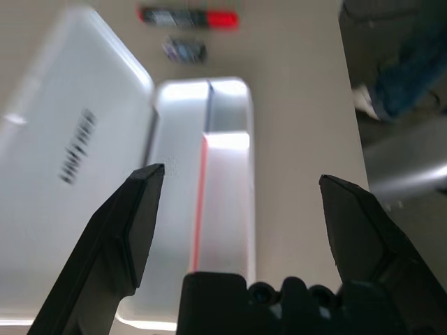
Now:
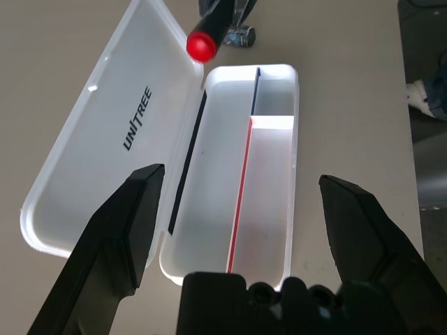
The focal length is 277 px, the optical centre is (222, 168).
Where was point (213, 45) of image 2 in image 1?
moved
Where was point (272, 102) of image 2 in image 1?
[226, 118]
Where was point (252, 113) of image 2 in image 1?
[207, 130]
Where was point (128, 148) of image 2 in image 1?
[70, 181]
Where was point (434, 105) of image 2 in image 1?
[378, 108]
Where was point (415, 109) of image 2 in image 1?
[362, 113]
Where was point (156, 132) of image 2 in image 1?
[103, 158]
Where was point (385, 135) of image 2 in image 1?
[337, 148]
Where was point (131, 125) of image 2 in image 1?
[68, 153]
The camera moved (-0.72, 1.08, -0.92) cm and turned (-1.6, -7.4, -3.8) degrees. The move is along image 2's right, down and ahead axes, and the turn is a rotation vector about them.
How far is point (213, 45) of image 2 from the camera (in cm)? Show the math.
Same point in image 1: it moved, so can't triangulate
Depth by eye ≈ 17.3 cm
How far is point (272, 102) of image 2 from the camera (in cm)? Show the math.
Same point in image 1: (226, 118)
Lens distortion: small
Without the rotation = (226, 118) rotated by (1.6, 7.4, 3.8) degrees = (266, 111)
Disparity in y = 111 − 102 = 9 px, too small to triangulate
Depth by eye ≈ 25.3 cm
